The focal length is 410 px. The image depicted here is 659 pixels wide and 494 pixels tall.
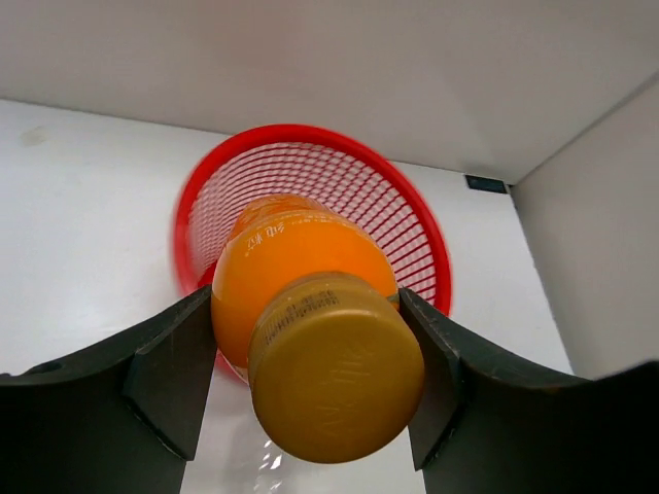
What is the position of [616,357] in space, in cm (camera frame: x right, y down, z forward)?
(48.3, 17.5, 65.5)

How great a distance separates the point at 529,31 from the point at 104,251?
604mm

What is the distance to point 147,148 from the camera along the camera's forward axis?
21.96 inches

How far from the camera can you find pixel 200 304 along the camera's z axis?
12.5cm

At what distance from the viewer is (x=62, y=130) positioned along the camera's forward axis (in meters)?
0.52

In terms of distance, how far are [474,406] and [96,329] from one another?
46.7cm

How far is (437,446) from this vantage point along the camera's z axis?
0.306 feet

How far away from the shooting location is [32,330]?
0.42 meters

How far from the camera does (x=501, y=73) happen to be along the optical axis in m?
0.58

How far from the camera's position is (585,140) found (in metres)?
0.71

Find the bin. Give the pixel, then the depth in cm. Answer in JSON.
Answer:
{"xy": [417, 220], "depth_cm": 44.5}

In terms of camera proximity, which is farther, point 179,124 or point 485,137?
point 485,137

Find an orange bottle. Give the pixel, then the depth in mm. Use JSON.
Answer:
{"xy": [304, 262], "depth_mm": 112}

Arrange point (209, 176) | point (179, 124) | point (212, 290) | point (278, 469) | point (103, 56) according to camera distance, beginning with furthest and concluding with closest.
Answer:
point (179, 124)
point (103, 56)
point (278, 469)
point (209, 176)
point (212, 290)

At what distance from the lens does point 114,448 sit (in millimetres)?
75

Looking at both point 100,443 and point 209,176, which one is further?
point 209,176

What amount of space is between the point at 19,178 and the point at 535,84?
28.25 inches

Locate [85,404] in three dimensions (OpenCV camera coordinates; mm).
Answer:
(-39, 25, 66)

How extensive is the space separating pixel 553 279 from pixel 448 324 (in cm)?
77.9
